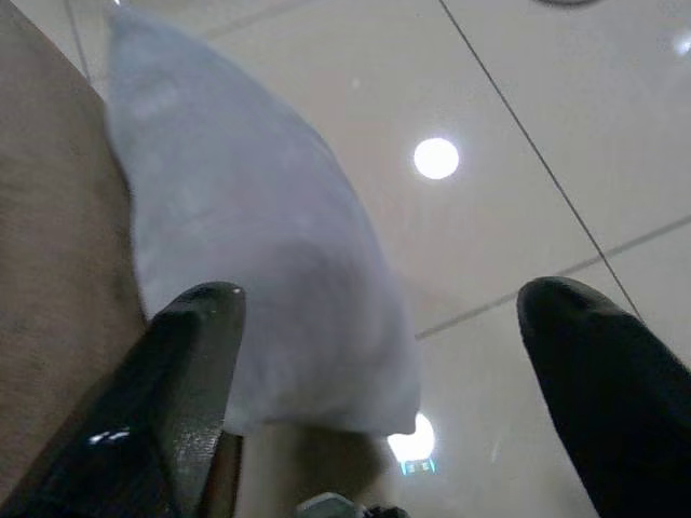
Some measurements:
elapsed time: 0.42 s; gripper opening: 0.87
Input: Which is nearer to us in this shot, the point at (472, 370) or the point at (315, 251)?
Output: the point at (315, 251)
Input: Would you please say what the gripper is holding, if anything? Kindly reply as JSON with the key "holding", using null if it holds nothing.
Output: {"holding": null}
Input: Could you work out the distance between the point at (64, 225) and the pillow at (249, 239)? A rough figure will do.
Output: 11 centimeters
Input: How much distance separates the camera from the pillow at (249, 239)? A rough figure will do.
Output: 19 centimeters
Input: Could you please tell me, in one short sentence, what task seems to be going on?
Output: The gripper seems to be moving to pick up or place a pillow beside a brown piece of furniture.
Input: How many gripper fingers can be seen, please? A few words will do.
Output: Two gripper fingers.
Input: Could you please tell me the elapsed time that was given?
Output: The elapsed time given is 0.42 s.
